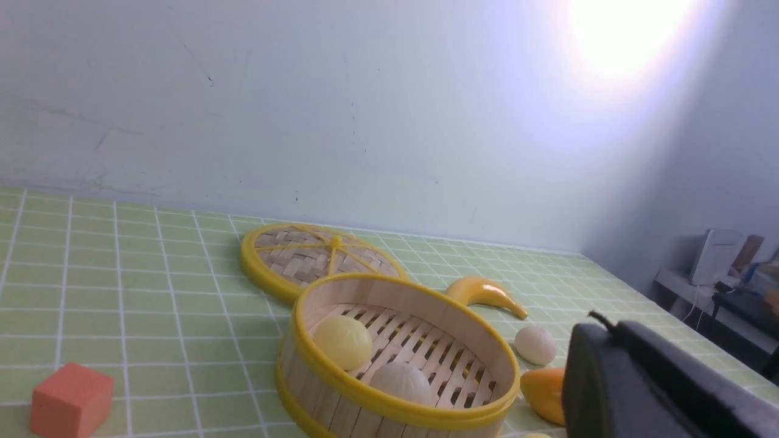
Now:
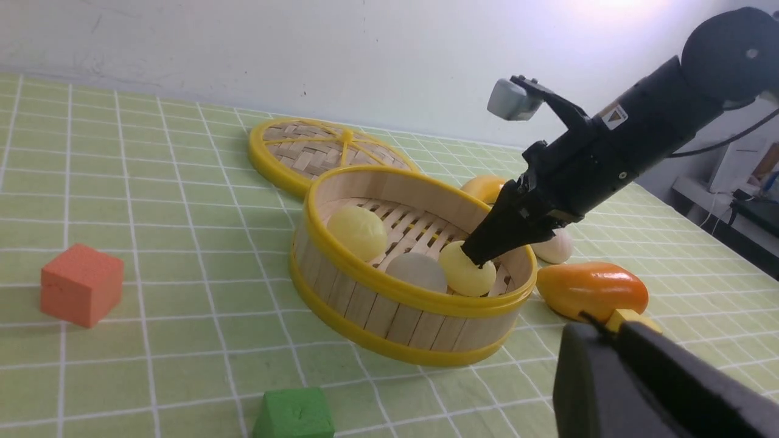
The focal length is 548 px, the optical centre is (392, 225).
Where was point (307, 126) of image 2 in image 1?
[298, 232]
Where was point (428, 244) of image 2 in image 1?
[414, 349]
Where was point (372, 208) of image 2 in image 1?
[359, 314]
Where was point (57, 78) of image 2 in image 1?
[59, 191]
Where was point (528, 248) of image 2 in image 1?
[510, 352]
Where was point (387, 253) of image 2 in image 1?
[372, 360]
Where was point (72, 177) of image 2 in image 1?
[68, 290]
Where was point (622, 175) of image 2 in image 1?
moved
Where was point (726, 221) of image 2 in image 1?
[710, 314]
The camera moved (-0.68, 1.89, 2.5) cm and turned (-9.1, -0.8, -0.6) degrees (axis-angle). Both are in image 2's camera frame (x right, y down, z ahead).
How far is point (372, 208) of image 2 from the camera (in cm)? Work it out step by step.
Match in image 1: (359, 314)
Lens distortion: small
With the camera's turn undone = (359, 314) rotated by (9.1, 0.8, 0.6) degrees = (367, 226)
Parallax in y = 226 - 208 = 18 px
Pixels from centre = 226 - 225 = 1 px
Depth = (focal length * move down - pixels from centre * move ahead) / parallax = (548 * 1.89 - 1 * 2.5) / 18 = (1035.72 - 2.5) / 18 = 1033.22 / 18 = 57.4 cm
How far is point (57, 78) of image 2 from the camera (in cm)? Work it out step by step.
Match in image 1: (59, 191)
Lens distortion: small
With the camera's turn undone = (59, 191) rotated by (9.1, 0.8, 0.6) degrees = (63, 99)
Parallax in y = 99 - 78 = 21 px
Pixels from centre = 99 - 225 = -126 px
Depth = (focal length * move down - pixels from centre * move ahead) / parallax = (548 * 1.89 - (-126) * 2.5) / 21 = (1035.72 - (-315)) / 21 = 1350.72 / 21 = 64.3 cm
